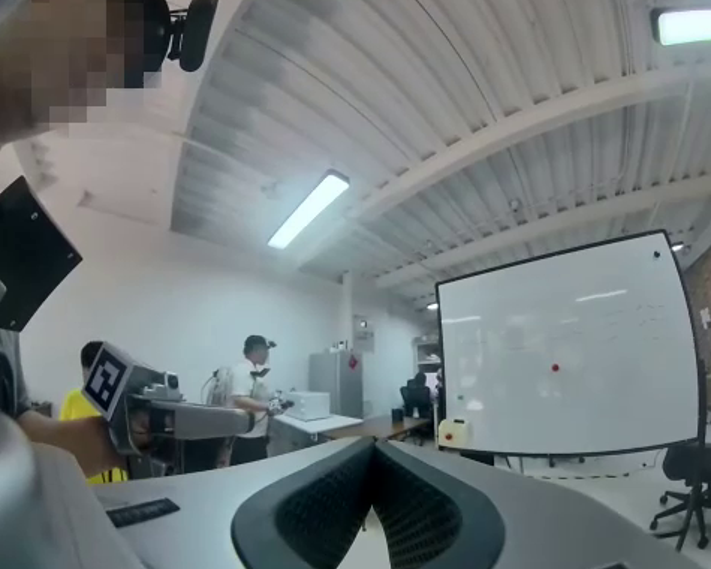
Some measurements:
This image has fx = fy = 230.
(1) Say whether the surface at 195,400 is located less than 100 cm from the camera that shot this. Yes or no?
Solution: no
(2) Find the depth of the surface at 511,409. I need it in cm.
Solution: 87.7 cm
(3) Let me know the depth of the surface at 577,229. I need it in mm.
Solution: 2677 mm
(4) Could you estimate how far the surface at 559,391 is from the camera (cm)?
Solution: 75.1 cm
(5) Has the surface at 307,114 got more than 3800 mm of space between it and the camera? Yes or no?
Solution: no
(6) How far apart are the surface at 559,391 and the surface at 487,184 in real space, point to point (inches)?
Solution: 93.4 in
